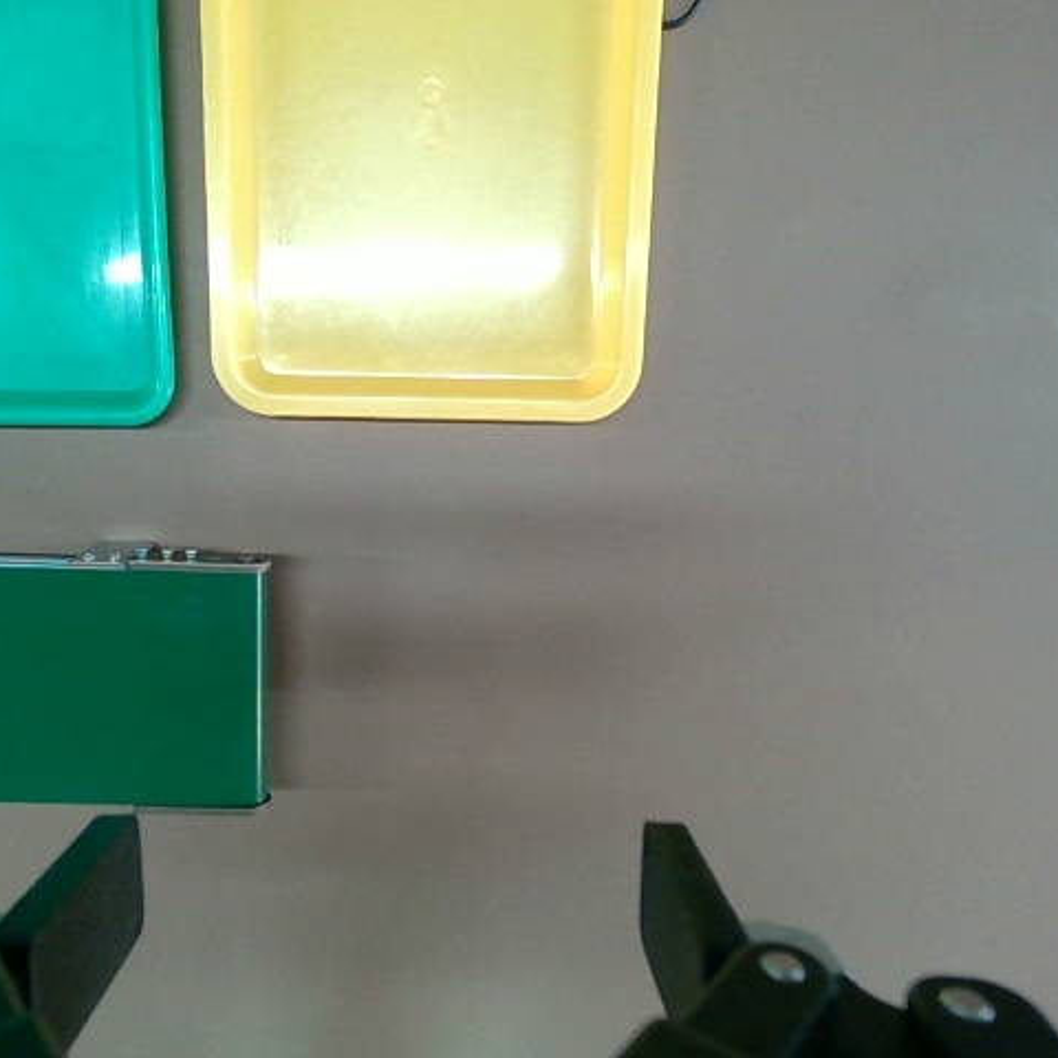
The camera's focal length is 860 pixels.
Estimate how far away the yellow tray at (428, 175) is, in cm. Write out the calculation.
True size ≈ 26.3 cm
Edge pixels: (210, 210), (649, 210)
Size in the image = 649 - 210 = 439 px
Distance from the camera = focal length * true size / size in the image = 860 * 26.3 / 439 = 51.5 cm
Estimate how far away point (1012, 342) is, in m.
0.56
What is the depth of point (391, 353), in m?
0.55
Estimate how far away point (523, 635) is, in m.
0.58
